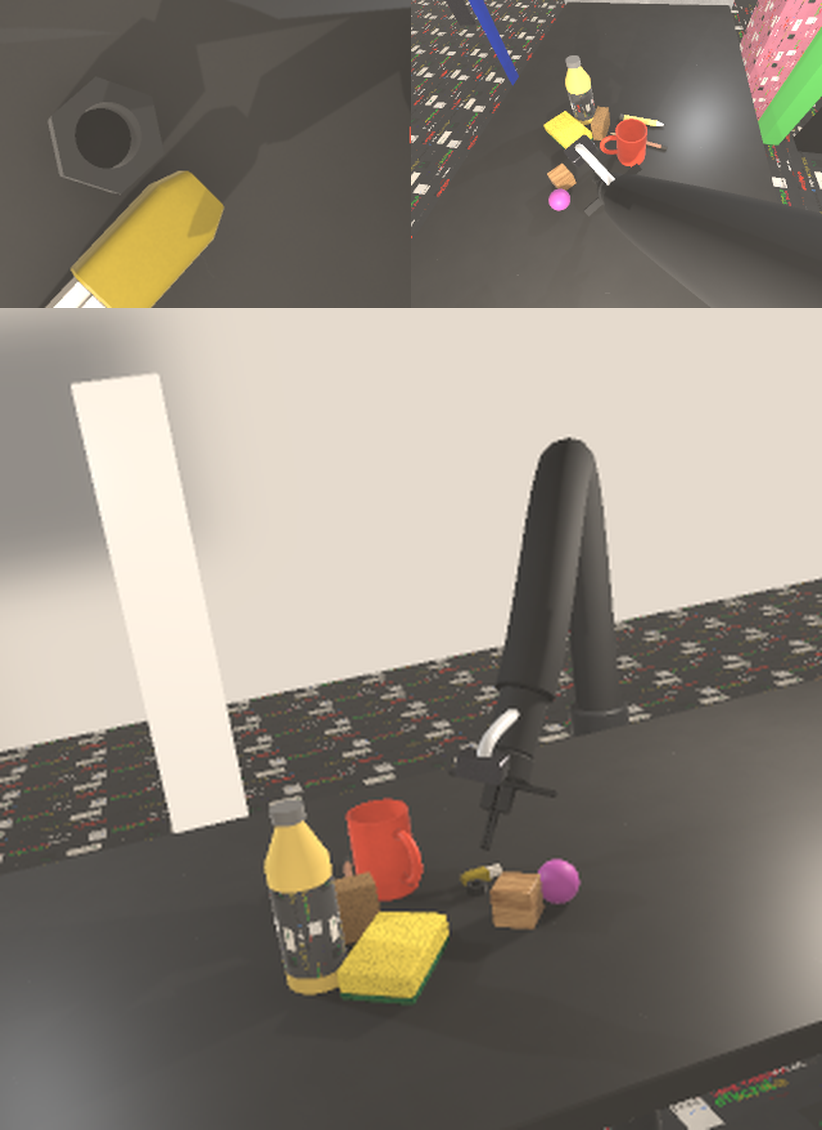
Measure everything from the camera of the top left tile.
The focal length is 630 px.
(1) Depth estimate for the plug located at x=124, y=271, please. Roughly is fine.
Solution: 0.11 m
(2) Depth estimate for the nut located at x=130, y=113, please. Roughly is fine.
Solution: 0.12 m
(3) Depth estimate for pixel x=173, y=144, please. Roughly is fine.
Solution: 0.13 m
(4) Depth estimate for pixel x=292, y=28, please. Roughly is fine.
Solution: 0.14 m
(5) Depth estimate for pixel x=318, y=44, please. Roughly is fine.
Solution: 0.14 m
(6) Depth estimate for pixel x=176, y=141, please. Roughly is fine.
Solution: 0.13 m
